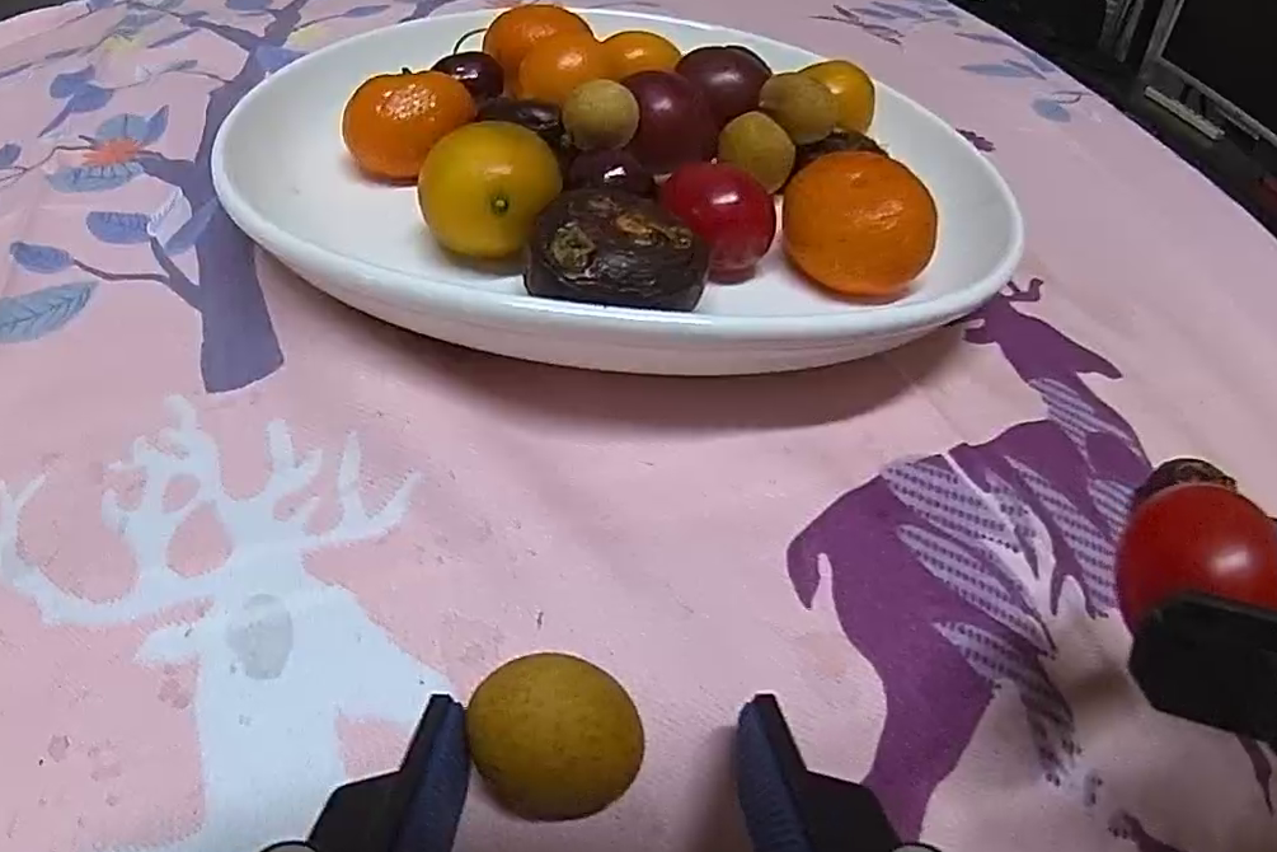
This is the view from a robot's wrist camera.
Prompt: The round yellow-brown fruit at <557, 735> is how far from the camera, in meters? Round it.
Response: About 0.11 m from the camera.

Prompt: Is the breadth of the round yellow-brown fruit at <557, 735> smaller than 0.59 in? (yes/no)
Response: no

